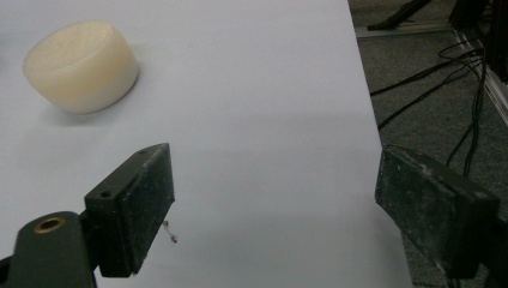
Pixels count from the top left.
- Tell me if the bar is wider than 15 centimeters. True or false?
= false
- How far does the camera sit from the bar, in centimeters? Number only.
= 15.7
